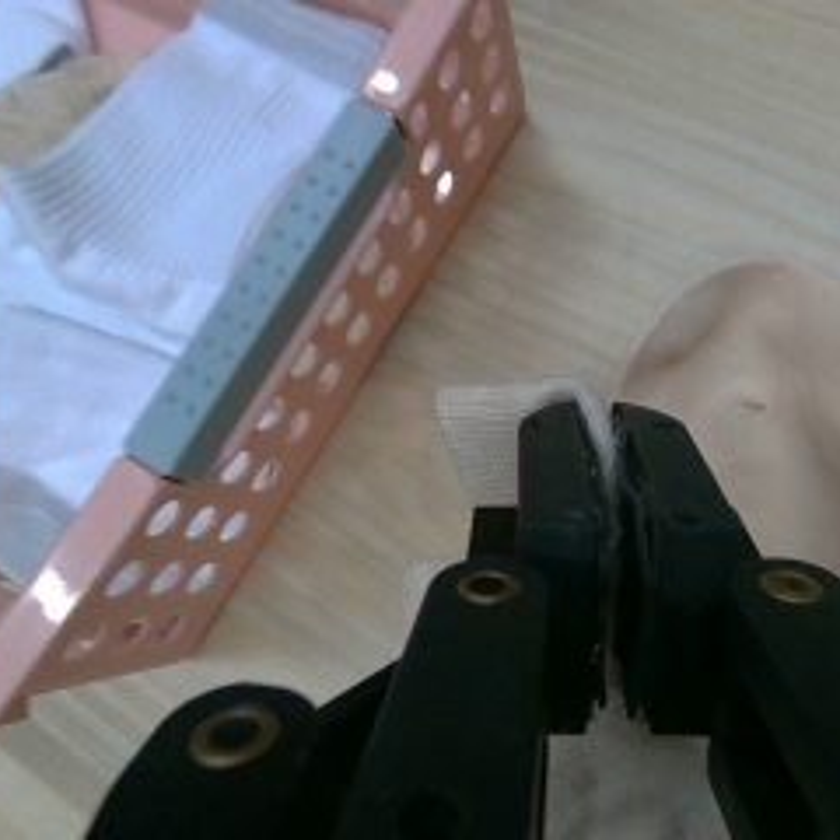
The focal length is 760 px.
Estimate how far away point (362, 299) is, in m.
0.193
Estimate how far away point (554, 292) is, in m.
0.218
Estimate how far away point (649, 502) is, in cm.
8.3
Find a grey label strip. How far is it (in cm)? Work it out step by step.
Location: (215, 376)
Endpoints: (156, 471), (386, 116)
Apparent size = √((386 − 156)² + (471 − 116)²) = 423 px
Real size ≈ 7.7 cm
Distance = focal length × real size / apparent size = 760 × 7.7 / 423 = 13.8 cm
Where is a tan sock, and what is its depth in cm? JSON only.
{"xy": [778, 362], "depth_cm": 19.2}
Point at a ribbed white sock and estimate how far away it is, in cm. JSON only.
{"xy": [138, 201], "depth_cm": 22.3}
